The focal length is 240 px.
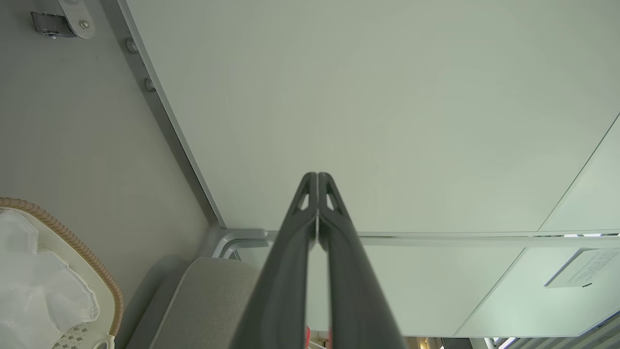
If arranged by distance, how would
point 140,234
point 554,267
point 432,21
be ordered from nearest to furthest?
1. point 432,21
2. point 140,234
3. point 554,267

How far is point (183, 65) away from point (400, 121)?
540mm

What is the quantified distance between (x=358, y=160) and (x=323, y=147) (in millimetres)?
108

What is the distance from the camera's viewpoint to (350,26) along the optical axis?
18.70 inches

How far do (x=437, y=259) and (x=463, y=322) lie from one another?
2.277ft

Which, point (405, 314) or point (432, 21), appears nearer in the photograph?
point (432, 21)

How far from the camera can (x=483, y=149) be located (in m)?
0.606

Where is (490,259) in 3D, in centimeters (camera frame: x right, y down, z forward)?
(69.0, 36.2, 88.5)

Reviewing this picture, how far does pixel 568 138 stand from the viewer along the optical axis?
0.557 meters

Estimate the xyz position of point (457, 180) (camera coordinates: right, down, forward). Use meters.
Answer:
(0.422, 0.042, 0.678)

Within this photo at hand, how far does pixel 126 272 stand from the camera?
1.823ft

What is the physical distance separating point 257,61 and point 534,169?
77.9 centimetres

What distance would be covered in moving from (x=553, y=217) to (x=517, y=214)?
11.3cm

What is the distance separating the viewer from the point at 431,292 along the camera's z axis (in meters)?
1.072

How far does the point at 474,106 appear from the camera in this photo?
1.772ft

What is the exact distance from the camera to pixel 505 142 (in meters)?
0.586

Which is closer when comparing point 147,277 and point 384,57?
point 384,57

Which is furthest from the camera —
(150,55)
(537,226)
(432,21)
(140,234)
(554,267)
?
(554,267)

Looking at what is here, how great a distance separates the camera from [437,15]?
44.1cm

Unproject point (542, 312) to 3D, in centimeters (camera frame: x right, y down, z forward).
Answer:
(117.8, 75.8, 112.7)

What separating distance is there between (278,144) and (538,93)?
625 millimetres

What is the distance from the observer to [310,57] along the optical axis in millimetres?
519

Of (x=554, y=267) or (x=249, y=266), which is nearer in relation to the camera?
(x=249, y=266)
